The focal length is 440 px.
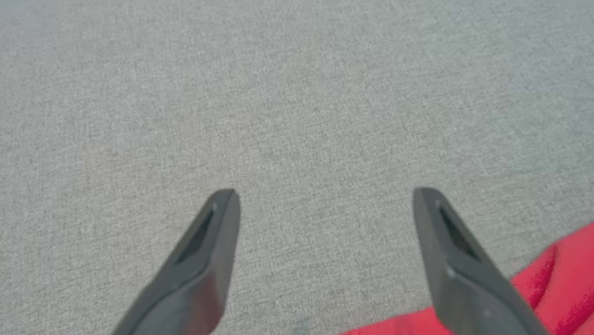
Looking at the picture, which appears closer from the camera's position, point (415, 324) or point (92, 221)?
point (415, 324)

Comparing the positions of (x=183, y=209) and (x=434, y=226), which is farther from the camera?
(x=183, y=209)

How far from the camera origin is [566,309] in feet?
0.659

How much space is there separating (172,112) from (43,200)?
91mm

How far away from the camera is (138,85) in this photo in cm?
31.3

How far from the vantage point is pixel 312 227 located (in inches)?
9.56

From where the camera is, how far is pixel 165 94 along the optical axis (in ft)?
0.998

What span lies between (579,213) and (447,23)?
16.0 centimetres

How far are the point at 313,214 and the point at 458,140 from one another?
0.098m

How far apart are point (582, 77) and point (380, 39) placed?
0.139 m

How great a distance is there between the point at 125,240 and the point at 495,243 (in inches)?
7.96

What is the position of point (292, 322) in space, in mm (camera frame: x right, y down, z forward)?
(-2, 77, 223)

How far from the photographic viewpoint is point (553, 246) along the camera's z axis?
218 millimetres

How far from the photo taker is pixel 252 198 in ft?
0.839

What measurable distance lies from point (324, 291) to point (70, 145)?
0.621 ft

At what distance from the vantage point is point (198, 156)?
0.899ft

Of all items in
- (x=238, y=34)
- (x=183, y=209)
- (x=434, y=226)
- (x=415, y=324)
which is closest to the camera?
(x=434, y=226)

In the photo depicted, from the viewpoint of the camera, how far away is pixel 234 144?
0.276m

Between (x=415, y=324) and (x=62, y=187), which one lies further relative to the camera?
(x=62, y=187)

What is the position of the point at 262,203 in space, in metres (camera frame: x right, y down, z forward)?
(-0.019, 0.021, 0.253)

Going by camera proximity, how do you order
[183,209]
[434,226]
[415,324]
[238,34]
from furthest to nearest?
[238,34] → [183,209] → [415,324] → [434,226]

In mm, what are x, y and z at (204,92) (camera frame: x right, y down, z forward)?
(-62, -51, 301)

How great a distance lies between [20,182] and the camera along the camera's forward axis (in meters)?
0.284
